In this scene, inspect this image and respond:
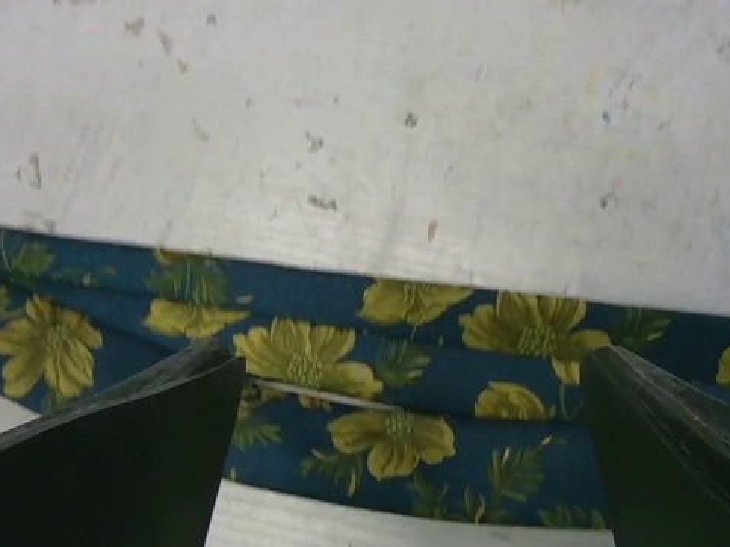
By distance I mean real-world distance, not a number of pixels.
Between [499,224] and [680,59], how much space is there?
3.55 inches

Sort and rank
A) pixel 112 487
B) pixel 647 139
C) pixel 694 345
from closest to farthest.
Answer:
pixel 112 487 < pixel 694 345 < pixel 647 139

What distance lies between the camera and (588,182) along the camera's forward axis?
228mm

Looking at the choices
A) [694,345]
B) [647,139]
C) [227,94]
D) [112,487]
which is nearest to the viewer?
[112,487]

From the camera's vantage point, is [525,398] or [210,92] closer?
[525,398]

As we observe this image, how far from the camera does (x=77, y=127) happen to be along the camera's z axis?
27.4 centimetres

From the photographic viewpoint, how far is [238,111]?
0.855 feet

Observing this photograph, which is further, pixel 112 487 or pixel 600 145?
pixel 600 145

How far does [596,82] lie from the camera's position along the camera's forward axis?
23.4 cm

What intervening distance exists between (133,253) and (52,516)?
18.6cm

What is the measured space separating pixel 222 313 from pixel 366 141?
0.270 feet

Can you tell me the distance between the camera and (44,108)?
0.278 metres

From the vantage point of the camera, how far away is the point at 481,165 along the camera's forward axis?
0.777ft

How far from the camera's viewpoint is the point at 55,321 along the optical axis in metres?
0.245

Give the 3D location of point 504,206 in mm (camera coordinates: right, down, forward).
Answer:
(50, -24, 233)

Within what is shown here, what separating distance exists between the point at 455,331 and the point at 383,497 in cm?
6.0

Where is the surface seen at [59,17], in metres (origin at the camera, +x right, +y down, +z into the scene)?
(-0.127, -0.108, 0.285)

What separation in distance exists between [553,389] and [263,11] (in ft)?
0.605

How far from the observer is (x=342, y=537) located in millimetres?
224

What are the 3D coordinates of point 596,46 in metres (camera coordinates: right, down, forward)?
(0.086, -0.084, 0.236)

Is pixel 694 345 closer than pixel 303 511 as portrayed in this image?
Yes

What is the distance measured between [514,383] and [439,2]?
148 mm

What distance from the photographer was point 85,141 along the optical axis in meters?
0.272
